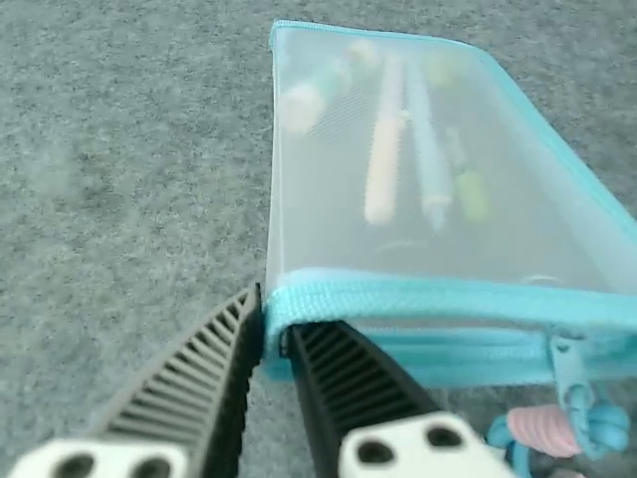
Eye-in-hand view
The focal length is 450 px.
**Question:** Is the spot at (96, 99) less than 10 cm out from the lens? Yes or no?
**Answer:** no

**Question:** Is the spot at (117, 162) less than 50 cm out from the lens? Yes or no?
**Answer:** yes

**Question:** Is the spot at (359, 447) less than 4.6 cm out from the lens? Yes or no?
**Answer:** no

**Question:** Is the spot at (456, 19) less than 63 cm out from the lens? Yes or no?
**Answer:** yes

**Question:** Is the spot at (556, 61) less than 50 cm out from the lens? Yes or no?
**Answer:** yes

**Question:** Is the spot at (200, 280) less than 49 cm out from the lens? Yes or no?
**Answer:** yes

